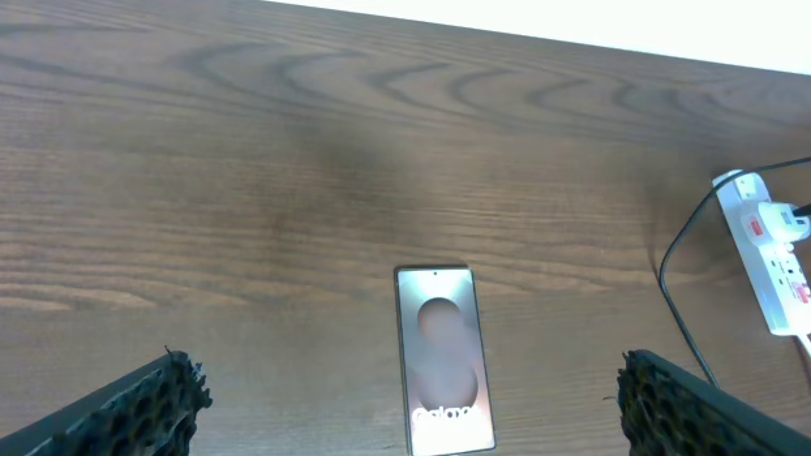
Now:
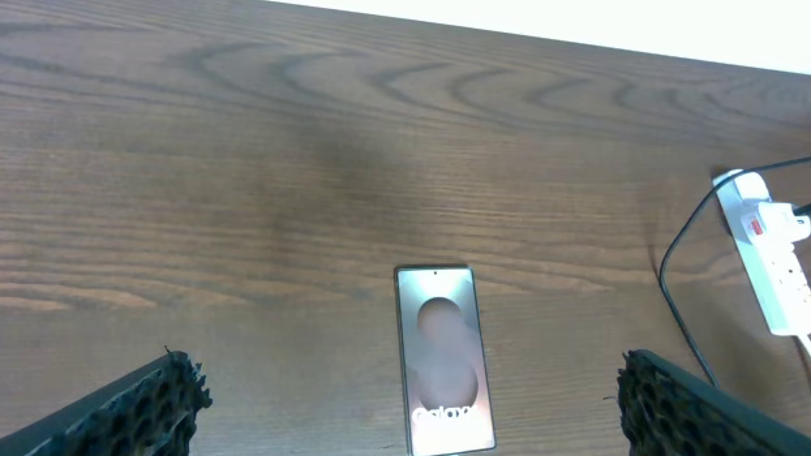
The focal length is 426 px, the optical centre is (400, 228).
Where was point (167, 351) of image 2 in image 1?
[167, 351]
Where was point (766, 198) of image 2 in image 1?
[765, 199]
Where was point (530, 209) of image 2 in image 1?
[529, 209]
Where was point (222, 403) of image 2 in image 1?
[222, 403]
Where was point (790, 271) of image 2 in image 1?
[790, 271]
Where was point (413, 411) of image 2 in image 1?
[413, 411]
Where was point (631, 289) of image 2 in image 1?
[631, 290]
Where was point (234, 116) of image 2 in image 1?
[233, 117]
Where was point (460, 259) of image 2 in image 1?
[460, 260]
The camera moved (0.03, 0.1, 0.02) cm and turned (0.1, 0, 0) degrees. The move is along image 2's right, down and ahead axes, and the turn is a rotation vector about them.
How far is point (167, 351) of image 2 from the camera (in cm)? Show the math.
Match in image 1: (167, 351)
Lens distortion: small
Without the rotation = (167, 351) rotated by (-0.1, 0, 0) degrees = (167, 352)
Disparity in y = 352 - 351 = 1 px, too small to triangulate
Estimated depth ≈ 33.4 cm
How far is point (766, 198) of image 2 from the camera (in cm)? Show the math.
Match in image 1: (765, 199)
Lens distortion: small
Without the rotation = (765, 199) rotated by (-0.1, 0, 0) degrees = (765, 200)
Disparity in y = 200 - 198 = 2 px, too small to triangulate
Estimated depth ≈ 52.4 cm
